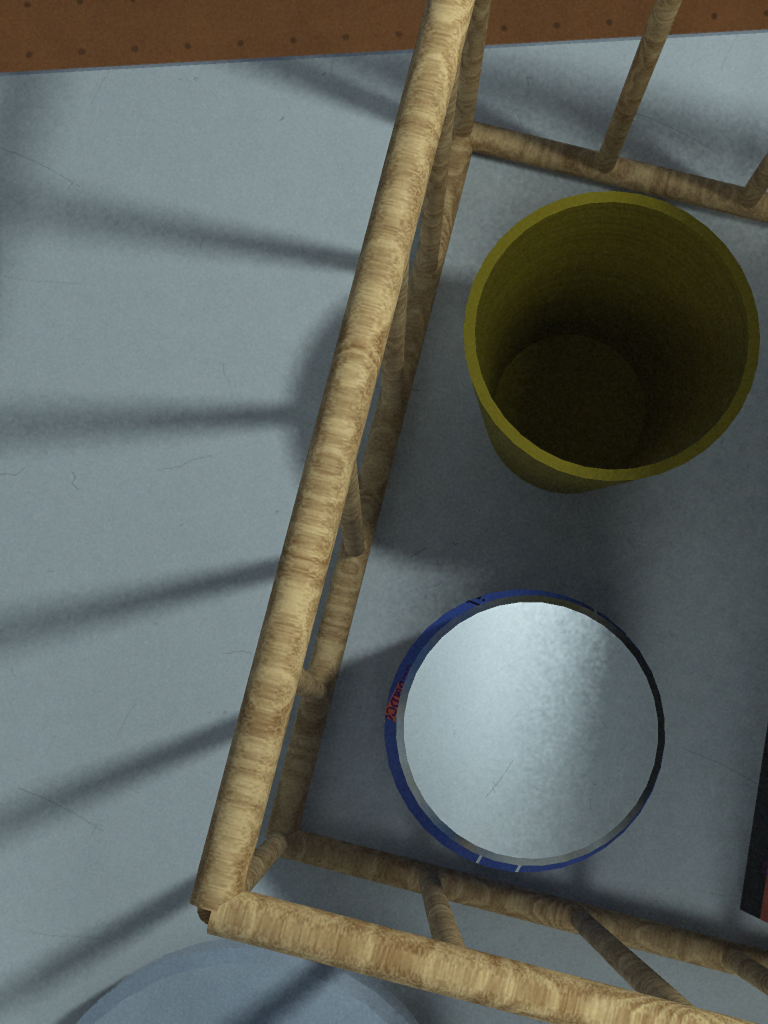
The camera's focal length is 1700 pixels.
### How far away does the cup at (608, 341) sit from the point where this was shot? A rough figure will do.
55cm.

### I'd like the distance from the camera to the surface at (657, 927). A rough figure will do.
52cm, roughly.

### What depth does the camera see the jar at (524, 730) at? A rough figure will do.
Estimated at 45cm.

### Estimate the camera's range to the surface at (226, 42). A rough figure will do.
The surface at (226, 42) sits about 126cm away.

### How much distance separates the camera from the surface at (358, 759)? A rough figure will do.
54cm, roughly.

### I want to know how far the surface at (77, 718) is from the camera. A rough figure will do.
Its depth is about 54cm.

